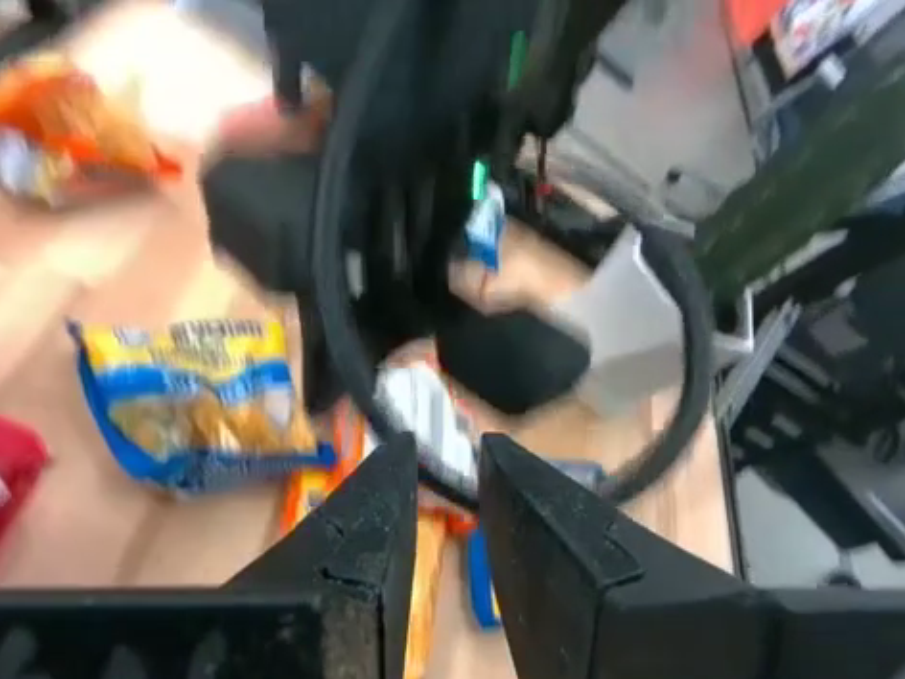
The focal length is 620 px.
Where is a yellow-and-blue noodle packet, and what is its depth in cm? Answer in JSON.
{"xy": [198, 411], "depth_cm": 35.4}
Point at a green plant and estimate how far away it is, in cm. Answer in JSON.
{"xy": [806, 188], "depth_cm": 42.6}
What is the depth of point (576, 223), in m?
0.683
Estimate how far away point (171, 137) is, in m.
0.490
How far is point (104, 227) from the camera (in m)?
0.422
